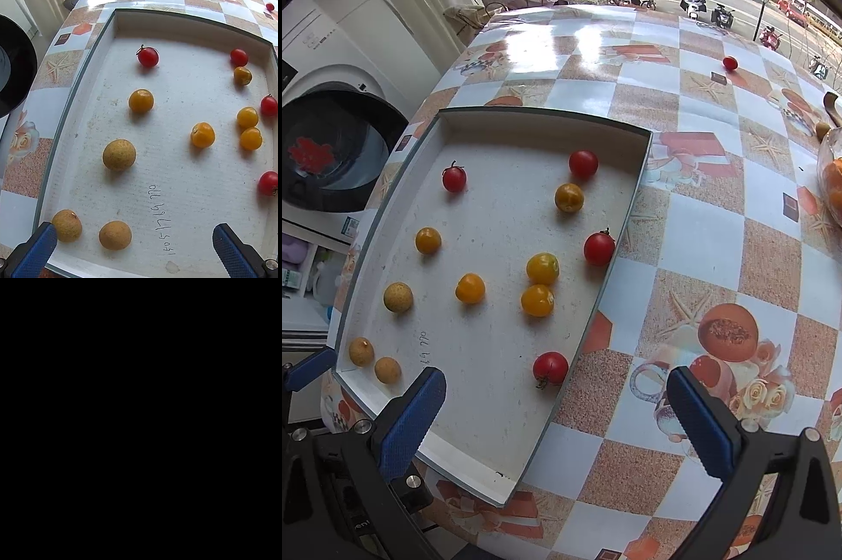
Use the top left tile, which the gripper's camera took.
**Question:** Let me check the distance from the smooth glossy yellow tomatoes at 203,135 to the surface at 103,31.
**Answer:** 15.7cm

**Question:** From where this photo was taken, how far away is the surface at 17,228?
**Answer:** 15.1cm

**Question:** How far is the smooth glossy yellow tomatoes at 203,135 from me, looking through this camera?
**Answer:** 15.1cm

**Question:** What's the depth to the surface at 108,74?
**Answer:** 20.2cm

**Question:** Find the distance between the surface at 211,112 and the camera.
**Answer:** 17.9cm

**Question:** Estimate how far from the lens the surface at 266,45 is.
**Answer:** 18.5cm

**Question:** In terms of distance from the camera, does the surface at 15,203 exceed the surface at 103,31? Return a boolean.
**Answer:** false

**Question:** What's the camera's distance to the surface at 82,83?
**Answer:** 17.2cm

